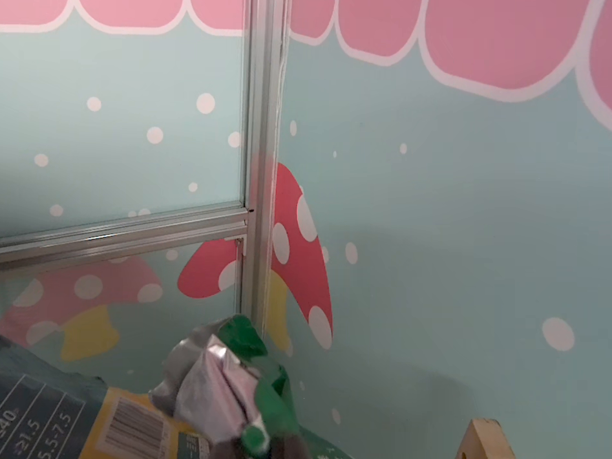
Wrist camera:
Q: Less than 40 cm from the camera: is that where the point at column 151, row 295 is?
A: No.
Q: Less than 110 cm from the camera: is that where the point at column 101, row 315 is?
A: Yes.
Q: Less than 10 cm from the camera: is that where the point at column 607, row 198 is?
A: No.
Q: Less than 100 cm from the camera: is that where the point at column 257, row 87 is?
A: Yes.
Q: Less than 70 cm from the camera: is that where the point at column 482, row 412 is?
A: Yes.
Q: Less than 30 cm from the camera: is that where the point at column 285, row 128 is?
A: No.
